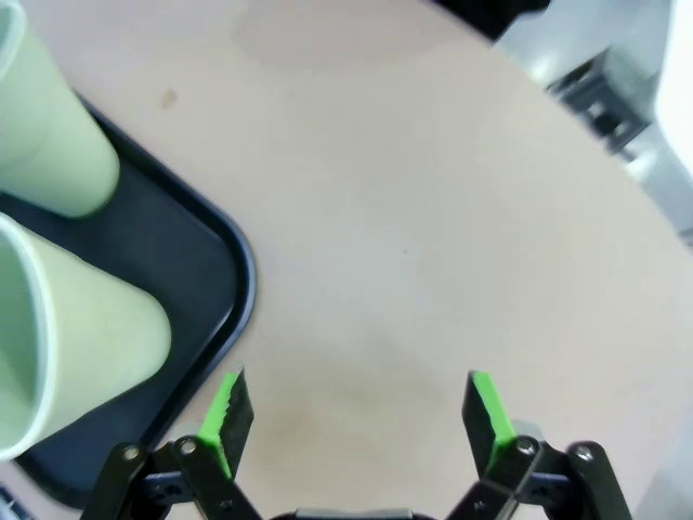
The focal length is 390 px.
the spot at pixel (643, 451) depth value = 11 in
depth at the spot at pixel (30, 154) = 6 in
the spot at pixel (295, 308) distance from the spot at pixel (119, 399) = 6 in
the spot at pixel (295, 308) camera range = 10 in
